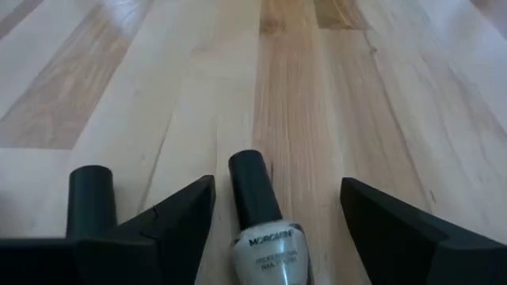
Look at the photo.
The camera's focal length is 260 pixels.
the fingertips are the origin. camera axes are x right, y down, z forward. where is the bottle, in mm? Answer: (-5, 15, -25)
